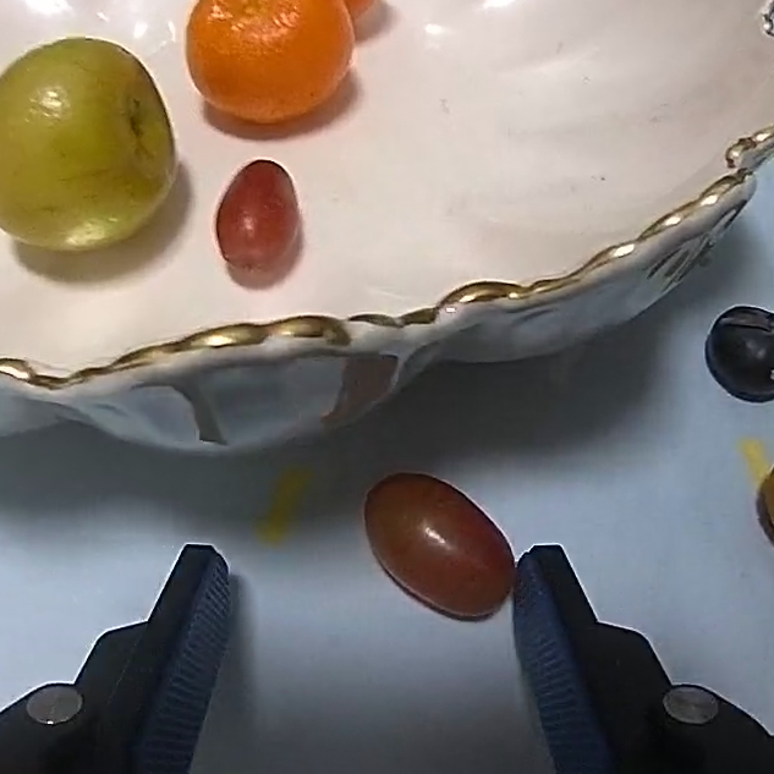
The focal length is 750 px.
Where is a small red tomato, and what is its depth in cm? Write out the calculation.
Pixel: (259, 204)
Opposite edges: (215, 220), (298, 220)
Apparent span = 298 − 215 = 83 px
Physical span ≈ 1.8 cm
Depth = focal length × physical span ÷ apparent span = 750 × 1.8 ÷ 83 = 16.3 cm
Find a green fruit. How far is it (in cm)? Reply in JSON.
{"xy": [70, 144], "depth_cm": 13.7}
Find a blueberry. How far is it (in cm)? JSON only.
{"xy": [748, 349], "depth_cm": 14.7}
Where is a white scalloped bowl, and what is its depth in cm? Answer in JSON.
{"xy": [572, 72], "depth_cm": 20.0}
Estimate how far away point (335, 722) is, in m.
0.117
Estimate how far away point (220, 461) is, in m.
0.145
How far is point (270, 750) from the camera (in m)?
0.114
